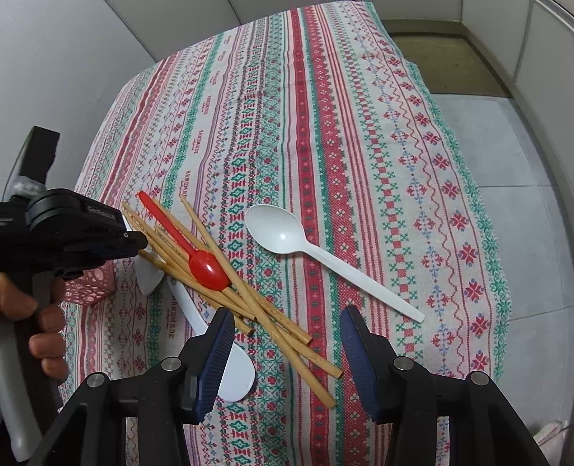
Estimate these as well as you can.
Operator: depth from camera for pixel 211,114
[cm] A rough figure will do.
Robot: Looks like 29 cm.
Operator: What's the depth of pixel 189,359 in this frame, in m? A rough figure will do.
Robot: Roughly 0.08 m.
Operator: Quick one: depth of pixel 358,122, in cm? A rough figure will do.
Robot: 21 cm, roughly.
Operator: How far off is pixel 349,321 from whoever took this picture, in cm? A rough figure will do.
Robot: 10 cm or so.
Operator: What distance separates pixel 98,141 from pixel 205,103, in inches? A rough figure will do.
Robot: It comes to 12 in.
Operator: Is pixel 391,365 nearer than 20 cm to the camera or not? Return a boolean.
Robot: true
